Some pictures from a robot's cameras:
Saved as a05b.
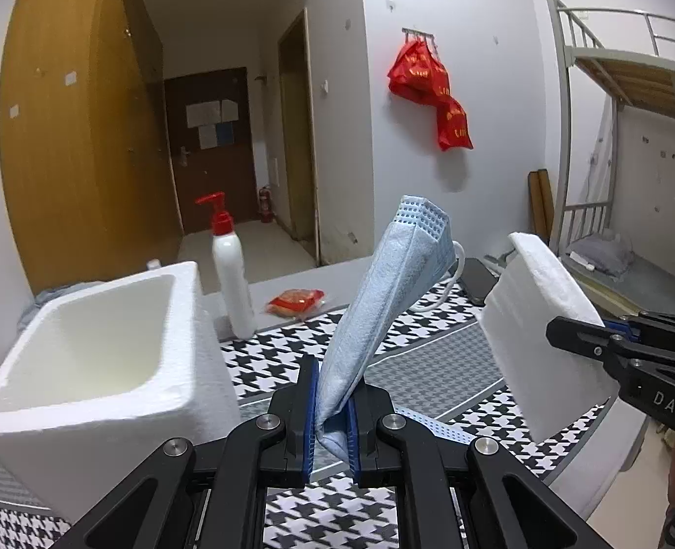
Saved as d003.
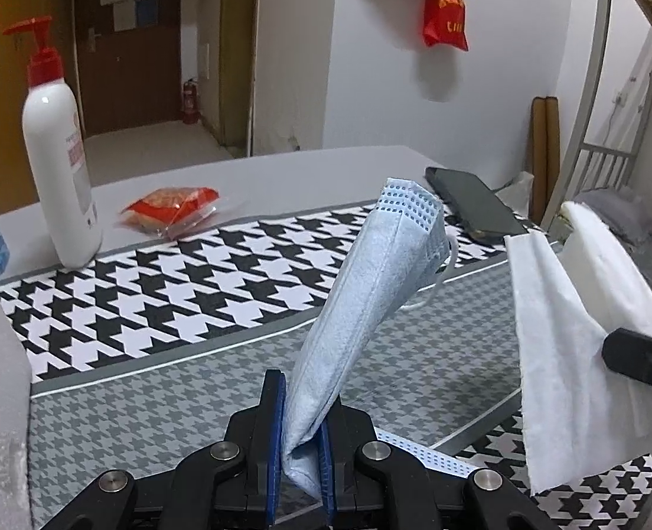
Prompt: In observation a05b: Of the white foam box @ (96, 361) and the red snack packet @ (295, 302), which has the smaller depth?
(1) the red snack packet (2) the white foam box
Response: 2

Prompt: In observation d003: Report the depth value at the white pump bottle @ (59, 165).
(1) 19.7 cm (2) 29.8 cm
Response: 1

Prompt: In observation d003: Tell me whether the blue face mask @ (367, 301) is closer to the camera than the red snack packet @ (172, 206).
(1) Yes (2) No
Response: 1

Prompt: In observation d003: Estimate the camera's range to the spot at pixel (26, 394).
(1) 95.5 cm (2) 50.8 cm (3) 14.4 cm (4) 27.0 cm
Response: 3

